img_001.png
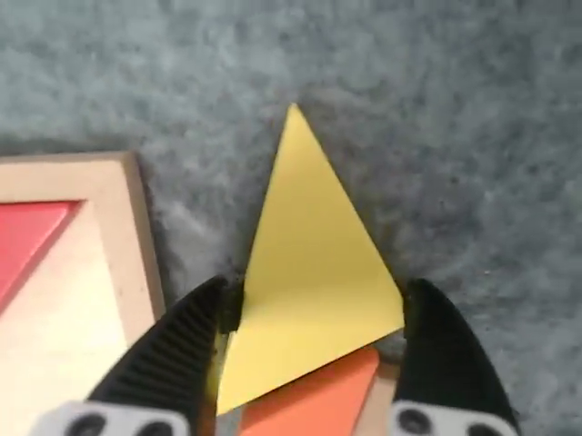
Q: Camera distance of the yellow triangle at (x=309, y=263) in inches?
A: About 4.1 in
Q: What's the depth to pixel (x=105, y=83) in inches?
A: About 3.9 in
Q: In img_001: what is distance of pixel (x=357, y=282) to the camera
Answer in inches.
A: About 4.2 in
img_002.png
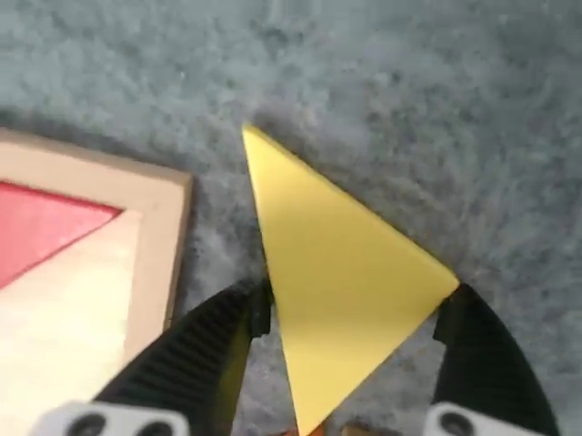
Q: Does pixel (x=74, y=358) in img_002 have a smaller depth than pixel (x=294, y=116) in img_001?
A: No
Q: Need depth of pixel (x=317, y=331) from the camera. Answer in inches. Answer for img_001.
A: About 4.4 in
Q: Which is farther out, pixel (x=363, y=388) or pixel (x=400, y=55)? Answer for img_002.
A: Pixel (x=363, y=388)
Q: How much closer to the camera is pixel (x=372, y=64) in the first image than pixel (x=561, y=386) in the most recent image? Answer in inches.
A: 1.2 in
